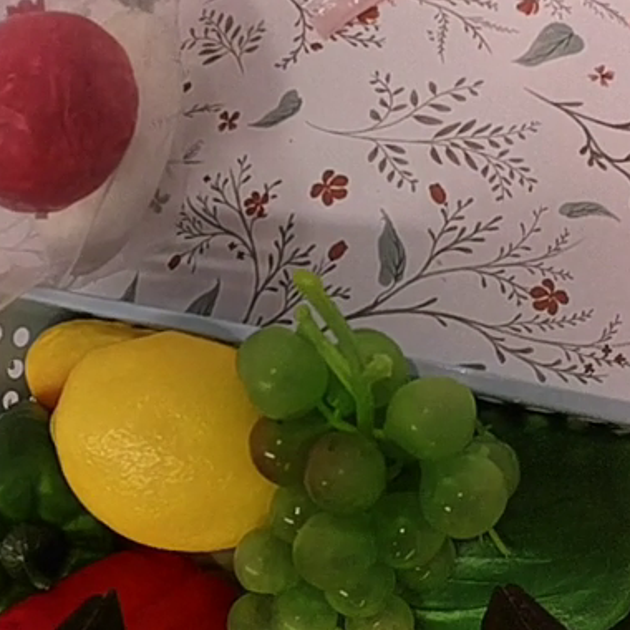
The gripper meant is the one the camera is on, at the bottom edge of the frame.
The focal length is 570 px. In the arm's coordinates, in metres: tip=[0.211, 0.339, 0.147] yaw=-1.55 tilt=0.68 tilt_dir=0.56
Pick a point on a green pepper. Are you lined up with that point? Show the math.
Green pepper: at (4, 529)
Spot straight below the gripper: (341, 585)
Gap right in the picture: about -0.110 m
Gap up in the picture: about 0.000 m
Picture right, in the arm's axes = (cos(yaw), sin(yaw)) = (cos(-1.55), sin(-1.55)) = (0.021, -1.000)
Picture up, in the arm's axes = (-sin(yaw), cos(yaw)) = (1.000, 0.021)
Move = gap right * picture right + gap up * picture up = -0.110 * (0.021, -1.000) + 0.000 * (1.000, 0.021) = (-0.002, 0.110) m
New position = tip + move = (0.211, 0.339) + (-0.002, 0.110) = (0.209, 0.449) m
Distance to move = sqrt((-0.002)^2 + 0.110^2) = 0.110 m
Lined up (within 0.02 m)? 0.110 >= 0.02, so no
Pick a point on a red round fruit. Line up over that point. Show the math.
Red round fruit: at (45, 93)
Spot straight below the gripper: (341, 585)
Gap right in the picture: about -0.087 m
Gap up in the picture: about 0.136 m
Picture right, in the arm's axes = (cos(yaw), sin(yaw)) = (cos(-1.55), sin(-1.55)) = (0.021, -1.000)
Picture up, in the arm's axes = (-sin(yaw), cos(yaw)) = (1.000, 0.021)
Move = gap right * picture right + gap up * picture up = -0.087 * (0.021, -1.000) + 0.136 * (1.000, 0.021) = (0.134, 0.090) m
New position = tip + move = (0.211, 0.339) + (0.134, 0.090) = (0.345, 0.429) m
Distance to move = sqrt(0.134^2 + 0.090^2) = 0.161 m
Lined up before moving (within 0.02 m)? 0.161 >= 0.02, so no
